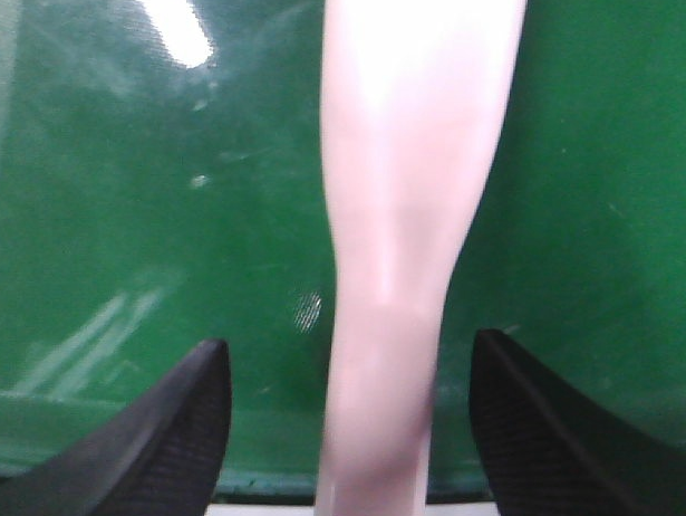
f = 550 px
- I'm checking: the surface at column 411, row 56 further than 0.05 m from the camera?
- yes
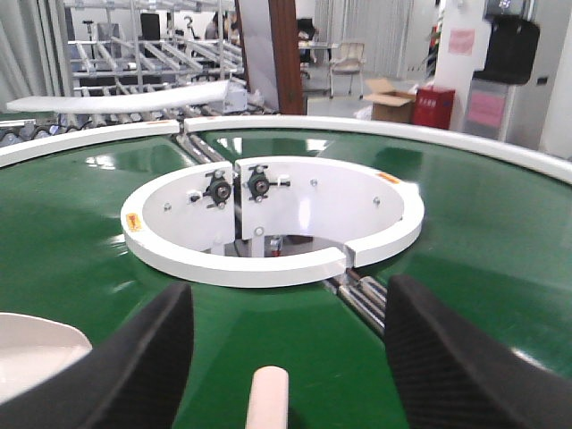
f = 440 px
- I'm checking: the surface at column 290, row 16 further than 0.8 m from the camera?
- yes
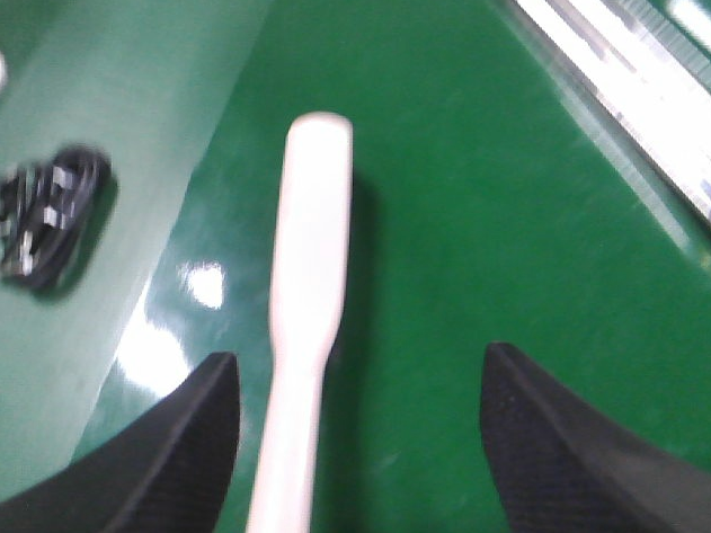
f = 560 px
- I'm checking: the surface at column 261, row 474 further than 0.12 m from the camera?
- yes
